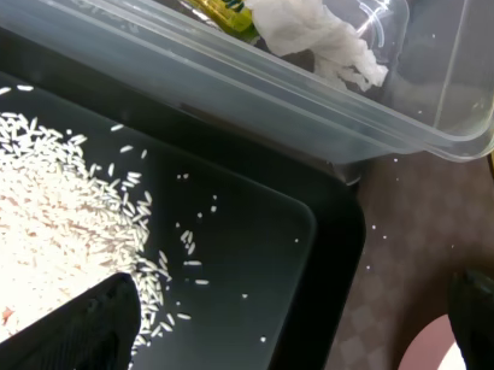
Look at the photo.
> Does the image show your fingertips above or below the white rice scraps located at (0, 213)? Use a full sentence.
In the image, the fingertips are below the white rice scraps located at (0, 213).
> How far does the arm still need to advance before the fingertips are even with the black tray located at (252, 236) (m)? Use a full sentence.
Along the tool axis, the black tray located at (252, 236) sits beyond the tool tip by 0.096 m.
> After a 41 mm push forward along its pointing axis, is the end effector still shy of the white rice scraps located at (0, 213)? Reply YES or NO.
YES
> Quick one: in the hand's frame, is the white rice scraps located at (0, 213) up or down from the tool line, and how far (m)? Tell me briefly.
Move 0.029 m down.
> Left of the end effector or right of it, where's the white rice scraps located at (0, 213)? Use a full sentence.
With the gripper as reference, the white rice scraps located at (0, 213) sits to the left.
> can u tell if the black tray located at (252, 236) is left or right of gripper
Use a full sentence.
In the photo, the black tray located at (252, 236) is found to the left of the gripper.
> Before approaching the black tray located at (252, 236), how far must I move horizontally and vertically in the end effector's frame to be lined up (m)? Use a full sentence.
It's 0.020 m left and 0.058 m down in the gripper's frame.
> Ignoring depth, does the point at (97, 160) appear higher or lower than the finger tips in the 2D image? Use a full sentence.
The point at (97, 160) is higher in the 2D image.
